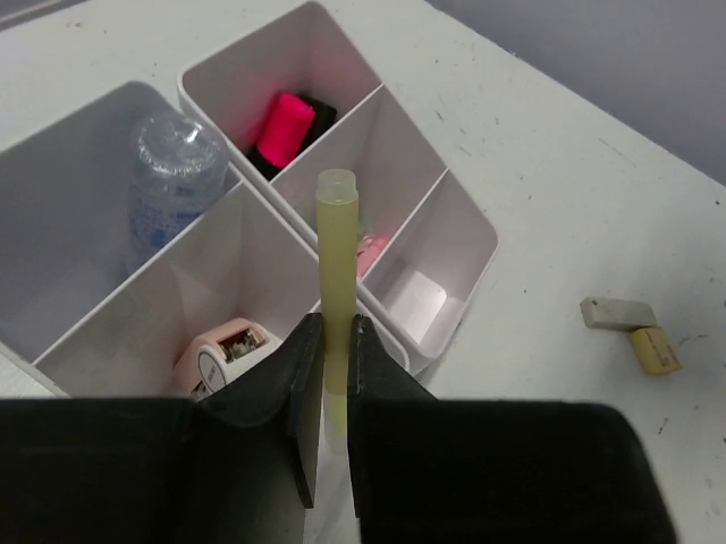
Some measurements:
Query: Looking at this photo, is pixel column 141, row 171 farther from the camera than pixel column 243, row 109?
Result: No.
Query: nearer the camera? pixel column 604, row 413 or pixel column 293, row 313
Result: Pixel column 604, row 413.
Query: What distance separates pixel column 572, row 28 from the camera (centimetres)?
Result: Approx. 49.6 cm.
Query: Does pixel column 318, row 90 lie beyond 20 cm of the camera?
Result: Yes.
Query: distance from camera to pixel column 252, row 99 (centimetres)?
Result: Approx. 21.3 cm.
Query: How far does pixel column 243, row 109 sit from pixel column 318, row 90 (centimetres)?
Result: Approx. 5.5 cm.
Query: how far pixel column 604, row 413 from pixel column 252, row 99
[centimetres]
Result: Approx. 21.5 cm.
